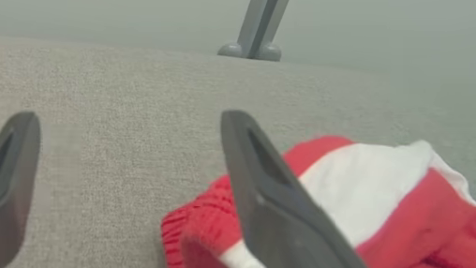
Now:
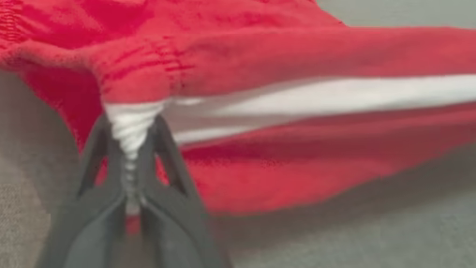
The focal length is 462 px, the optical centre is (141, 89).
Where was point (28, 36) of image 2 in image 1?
hidden
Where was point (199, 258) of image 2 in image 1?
on the gripper
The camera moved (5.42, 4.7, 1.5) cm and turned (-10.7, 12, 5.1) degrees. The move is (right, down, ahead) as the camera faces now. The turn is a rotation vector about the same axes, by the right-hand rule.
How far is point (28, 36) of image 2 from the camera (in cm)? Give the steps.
Same point in image 1: hidden, so can't triangulate
Depth by eye ≈ 18.6 cm
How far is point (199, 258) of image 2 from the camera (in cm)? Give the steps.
Same point in image 1: it moves with the camera, so can't triangulate
Depth by eye ≈ 6.4 cm
